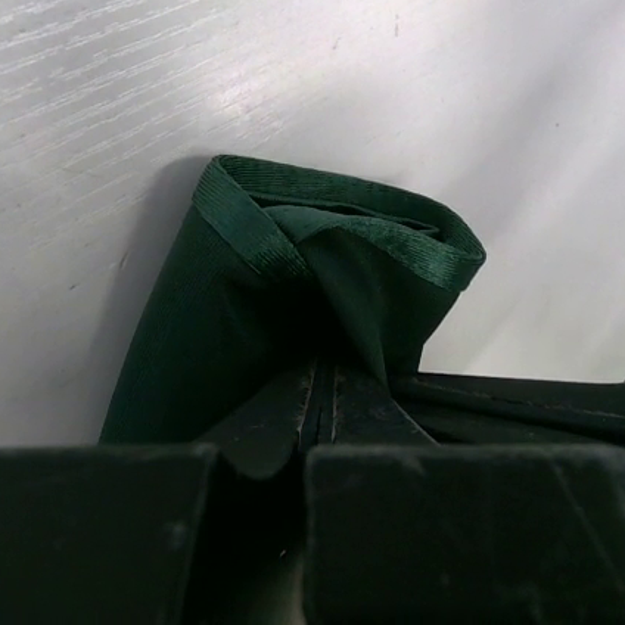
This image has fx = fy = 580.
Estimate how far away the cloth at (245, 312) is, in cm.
11.9
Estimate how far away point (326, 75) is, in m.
0.132
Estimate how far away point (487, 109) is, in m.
0.179
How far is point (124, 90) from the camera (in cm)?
10.2
